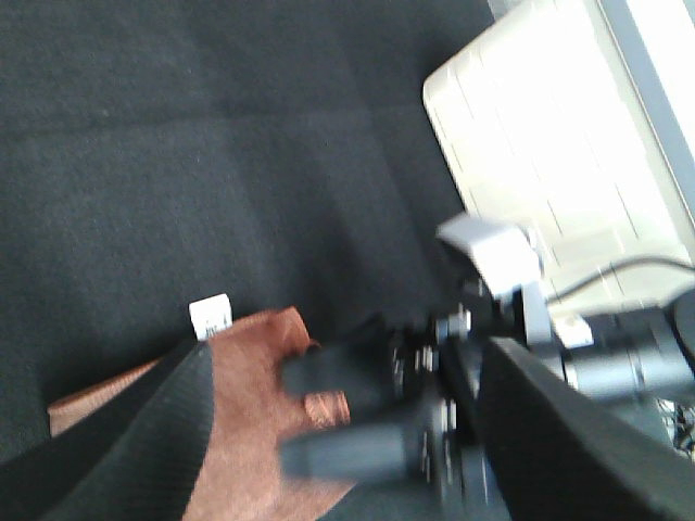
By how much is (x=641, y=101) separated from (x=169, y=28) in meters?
0.359

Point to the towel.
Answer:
[249, 434]

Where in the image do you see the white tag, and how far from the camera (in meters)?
(210,317), 0.346 meters

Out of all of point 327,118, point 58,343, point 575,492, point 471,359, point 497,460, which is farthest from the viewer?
point 327,118

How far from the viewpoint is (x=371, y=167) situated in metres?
0.489

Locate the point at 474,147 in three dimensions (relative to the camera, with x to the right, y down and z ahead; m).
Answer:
(0.127, -0.089, 0.530)

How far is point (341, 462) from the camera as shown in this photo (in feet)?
0.762

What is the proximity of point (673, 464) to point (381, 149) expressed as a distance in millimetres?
448

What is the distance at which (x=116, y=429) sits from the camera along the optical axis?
3.17 inches

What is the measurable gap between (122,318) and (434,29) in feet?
1.589

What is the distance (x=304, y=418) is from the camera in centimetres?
35.9

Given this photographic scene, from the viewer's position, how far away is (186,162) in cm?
37.0

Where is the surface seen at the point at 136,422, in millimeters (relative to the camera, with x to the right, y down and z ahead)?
(-32, 28, 82)

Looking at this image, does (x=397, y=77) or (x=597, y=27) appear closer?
(x=597, y=27)

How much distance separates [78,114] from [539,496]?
0.333 m

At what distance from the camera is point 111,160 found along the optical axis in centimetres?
33.7

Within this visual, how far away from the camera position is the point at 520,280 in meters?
0.260

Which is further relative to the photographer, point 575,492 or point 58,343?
point 58,343

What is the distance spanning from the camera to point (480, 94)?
1.668ft
